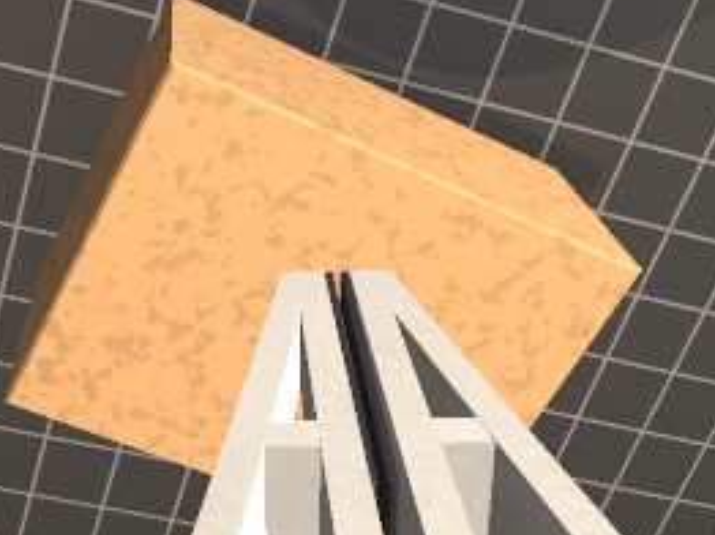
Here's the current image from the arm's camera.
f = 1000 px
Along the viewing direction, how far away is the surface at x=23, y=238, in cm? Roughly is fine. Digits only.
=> 24
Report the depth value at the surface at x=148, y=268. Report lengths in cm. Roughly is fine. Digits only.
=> 19
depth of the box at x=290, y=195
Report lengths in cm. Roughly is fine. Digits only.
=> 19
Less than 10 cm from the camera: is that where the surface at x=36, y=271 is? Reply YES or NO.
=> NO
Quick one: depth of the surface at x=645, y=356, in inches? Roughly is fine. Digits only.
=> 11
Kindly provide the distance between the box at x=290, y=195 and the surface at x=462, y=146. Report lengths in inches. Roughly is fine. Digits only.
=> 2
